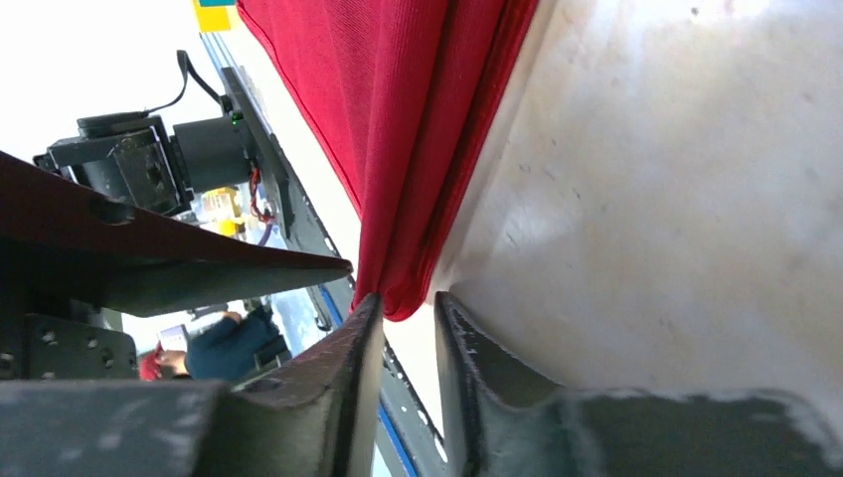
Please report the distance between the fingertips and the red cloth at (394, 67). I need it in millimeters. -> 79
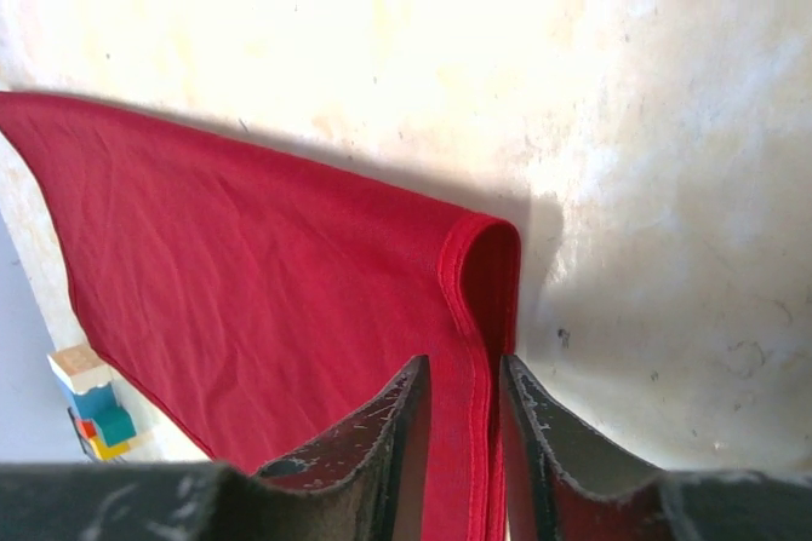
Please report the distance between the fingertips and the red cloth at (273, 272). I need it in millimeters. -> 118
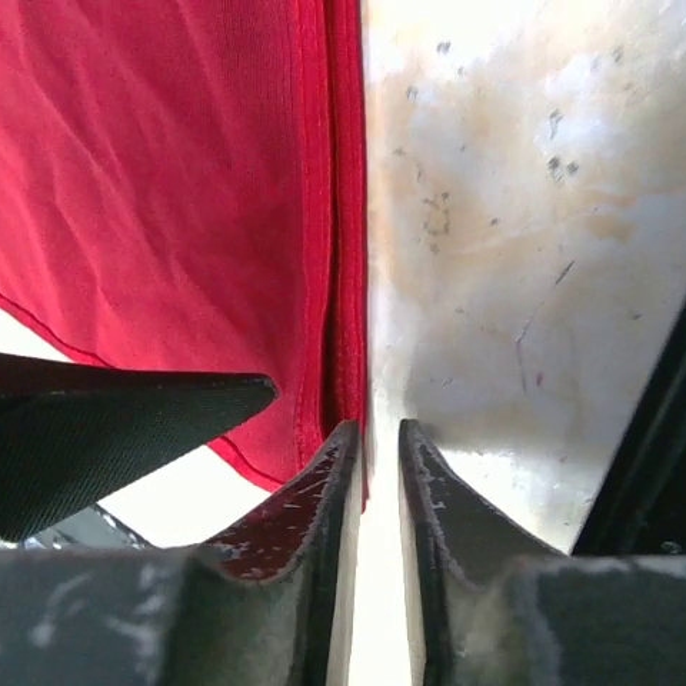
Please report the distance between the fingertips and the red cloth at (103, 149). I need it in millimeters. -> 113
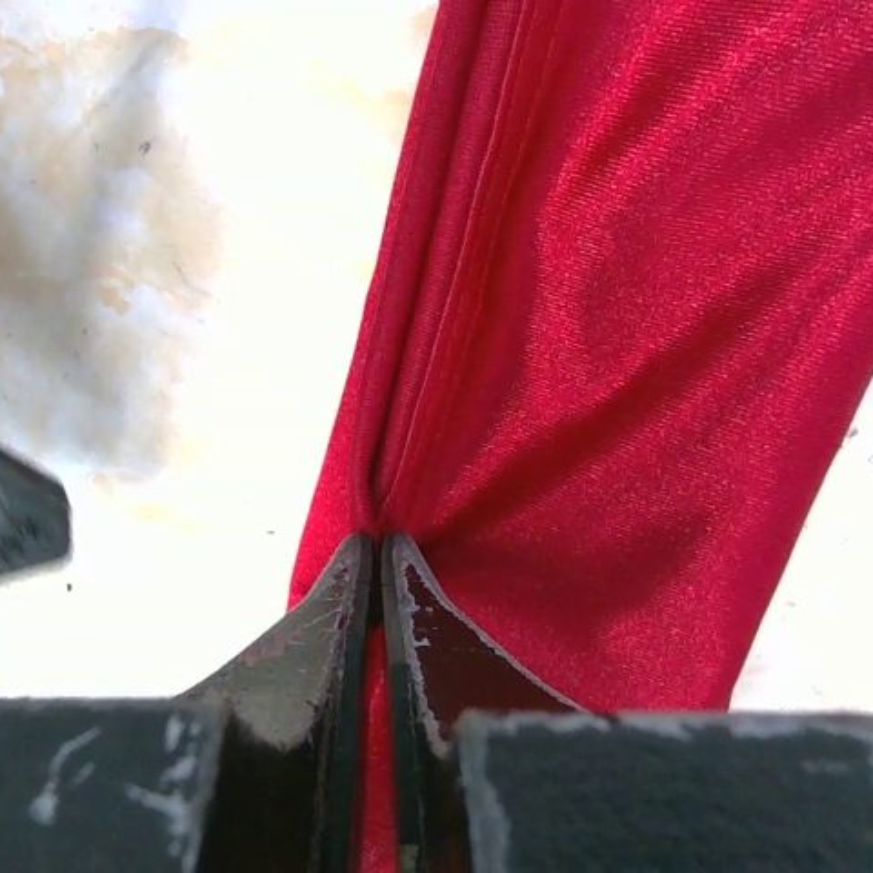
Please report the distance between the fingertips and the cloth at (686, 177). I need it in millimeters. -> 84
